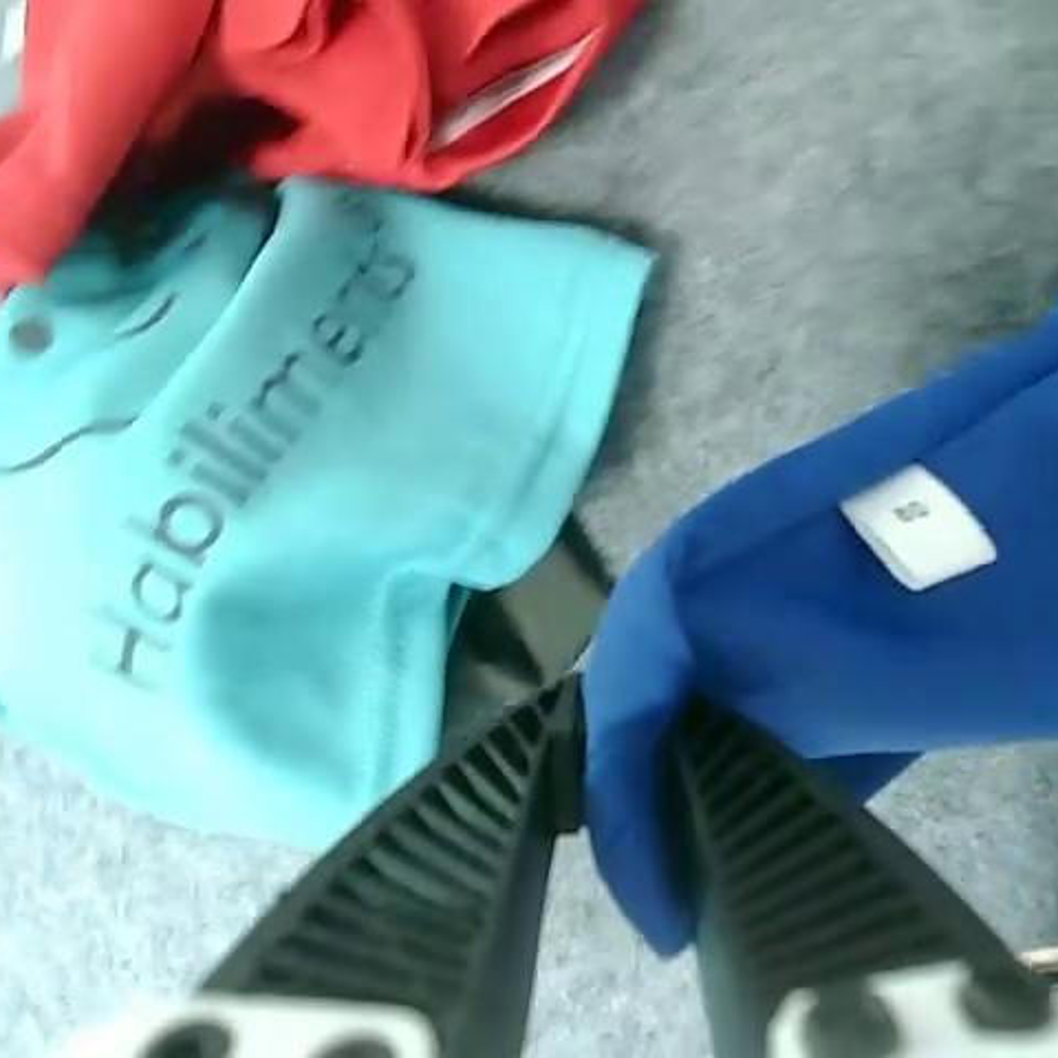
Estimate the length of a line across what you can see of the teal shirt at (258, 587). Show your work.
Actual size ≈ 16.3 cm
Endpoints: (212, 832), (336, 185)
Apparent size = √((336 − 212)² + (832 − 185)²) = 659 px
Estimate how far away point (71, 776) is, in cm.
33.0
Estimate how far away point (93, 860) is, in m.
0.327
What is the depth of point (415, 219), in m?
0.256
